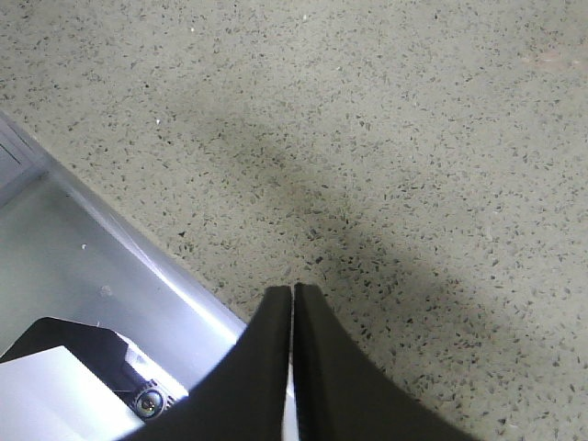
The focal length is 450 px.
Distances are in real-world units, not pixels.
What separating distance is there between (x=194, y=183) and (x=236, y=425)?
18.0cm

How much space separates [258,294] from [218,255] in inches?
1.05

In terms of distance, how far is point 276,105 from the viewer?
251 mm

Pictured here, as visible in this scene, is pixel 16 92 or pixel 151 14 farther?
pixel 151 14

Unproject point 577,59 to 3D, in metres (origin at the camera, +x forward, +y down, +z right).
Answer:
(0.268, -0.089, 0.169)

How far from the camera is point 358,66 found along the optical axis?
26.3cm

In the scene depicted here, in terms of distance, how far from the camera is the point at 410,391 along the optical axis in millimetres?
189

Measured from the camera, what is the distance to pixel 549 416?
0.188 metres

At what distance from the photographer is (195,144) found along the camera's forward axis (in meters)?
0.238

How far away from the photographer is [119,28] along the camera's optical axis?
10.64 inches

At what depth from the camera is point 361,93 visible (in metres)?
0.255

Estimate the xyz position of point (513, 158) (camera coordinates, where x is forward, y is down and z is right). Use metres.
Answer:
(0.239, -0.027, 0.116)

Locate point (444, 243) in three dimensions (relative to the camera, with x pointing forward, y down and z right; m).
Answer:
(0.217, 0.016, 0.073)

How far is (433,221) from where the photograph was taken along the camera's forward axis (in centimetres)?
22.2

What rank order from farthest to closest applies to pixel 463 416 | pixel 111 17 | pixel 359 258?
pixel 111 17 > pixel 359 258 > pixel 463 416

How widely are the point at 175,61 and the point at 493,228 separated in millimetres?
194

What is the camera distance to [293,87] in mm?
256

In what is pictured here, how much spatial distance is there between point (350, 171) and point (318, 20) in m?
0.106

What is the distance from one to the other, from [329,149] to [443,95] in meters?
0.075

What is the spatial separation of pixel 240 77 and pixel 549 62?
18.1 cm

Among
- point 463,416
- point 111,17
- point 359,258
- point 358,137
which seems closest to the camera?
point 463,416

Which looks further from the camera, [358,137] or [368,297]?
[358,137]

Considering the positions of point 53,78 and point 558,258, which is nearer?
point 558,258
